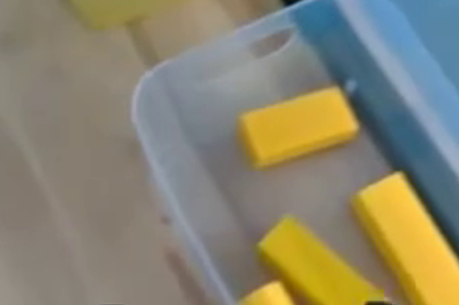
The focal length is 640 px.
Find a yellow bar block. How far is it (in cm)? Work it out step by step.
Pixel: (448, 304)
Endpoints: (396, 275), (446, 243)
Size in pixels = √((446 - 396)² + (275 - 243)²) = 59 px
Physical size ≈ 3.2 cm
Depth = focal length × physical size / size in pixels = 640 × 3.2 / 59 = 34.7 cm
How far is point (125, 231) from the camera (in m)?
0.347
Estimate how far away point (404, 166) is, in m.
0.362
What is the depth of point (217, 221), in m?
0.352
